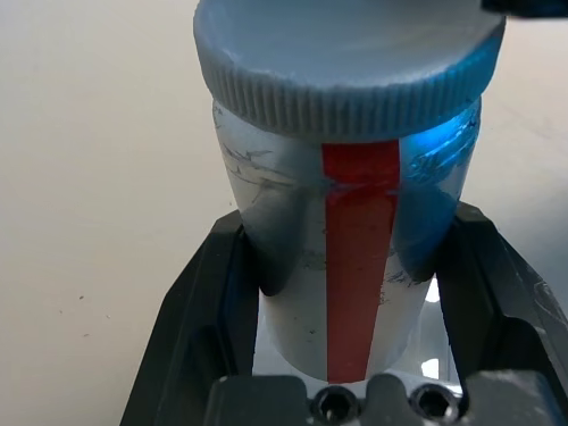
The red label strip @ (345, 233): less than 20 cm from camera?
yes

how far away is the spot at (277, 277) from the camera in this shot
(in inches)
Looks like 3.9 in.

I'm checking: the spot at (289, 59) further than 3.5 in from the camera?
no

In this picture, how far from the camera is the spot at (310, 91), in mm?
Roughly 61 mm.

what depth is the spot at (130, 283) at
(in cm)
About 23.7 cm.

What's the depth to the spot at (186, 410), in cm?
That's 7.2 cm.

